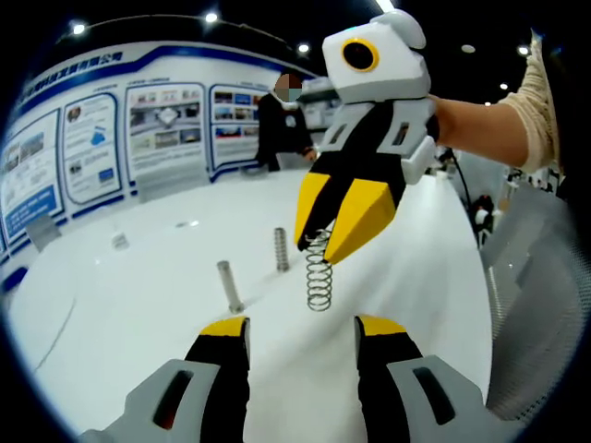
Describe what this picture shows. A gripper with yellow-tipped jaws holds a metal coil above a white surface in an indoor exhibition space, with information panels and a person in the background.
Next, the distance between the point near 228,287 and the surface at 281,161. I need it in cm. 136 cm
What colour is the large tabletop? White
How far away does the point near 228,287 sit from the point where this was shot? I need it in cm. 17 cm
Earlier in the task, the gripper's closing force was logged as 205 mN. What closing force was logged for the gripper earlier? The logged closing force was 205 mN.
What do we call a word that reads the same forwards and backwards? A word that reads the same in both directions is called a palindrome.
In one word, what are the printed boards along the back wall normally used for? Information
